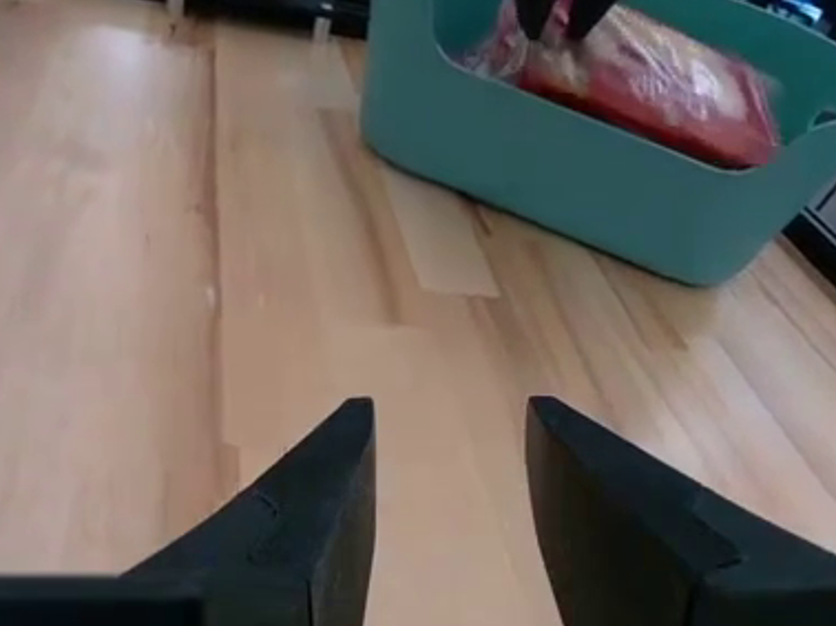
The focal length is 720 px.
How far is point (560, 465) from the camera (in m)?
0.086
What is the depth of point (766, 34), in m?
0.456
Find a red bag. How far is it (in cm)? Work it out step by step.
Pixel: (644, 78)
Opposite edges: (499, 16), (773, 124)
Span in pixels = sqrt((773 - 499)**2 + (124 - 16)**2) = 295 px
Physical span ~ 15.2 cm
Distance from the camera = focal length * physical span / span in pixels = 720 * 15.2 / 295 = 37.1 cm
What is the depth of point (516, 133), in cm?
36.6
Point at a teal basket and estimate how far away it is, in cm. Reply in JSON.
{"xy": [669, 211], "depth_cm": 36.6}
